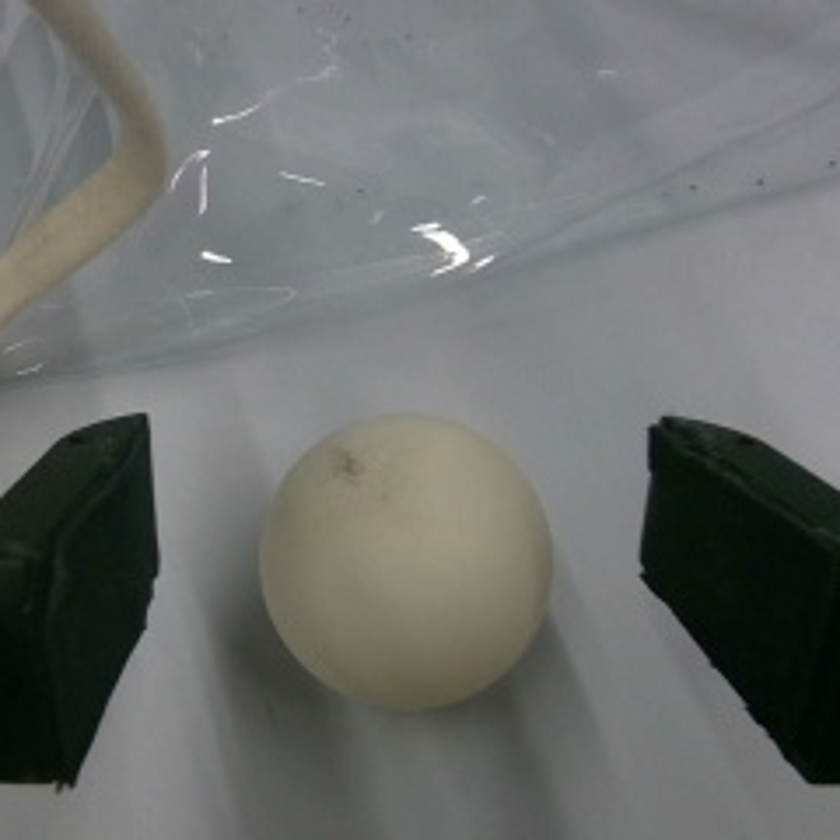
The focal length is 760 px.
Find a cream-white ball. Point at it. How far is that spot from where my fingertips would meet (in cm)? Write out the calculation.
Where the fingertips would meet: at (398, 463), depth ≈ 11.2 cm
Cream-white ball: at (404, 558), depth ≈ 8.8 cm
Ahead = object depth - fingertip depth = 8.8 - 11.2 = -2.4 cm
Right of the fingertips ≈ -0.1 cm
Down from the fingertips ≈ 1.0 cm
Distance = √(ahead² + right² + down²) = √((-2.4)² + (-0.1)² + 1.0²) = 2.6 cm
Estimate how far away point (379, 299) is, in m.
0.147
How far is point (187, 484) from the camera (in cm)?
13.1
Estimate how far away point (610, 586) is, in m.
0.125
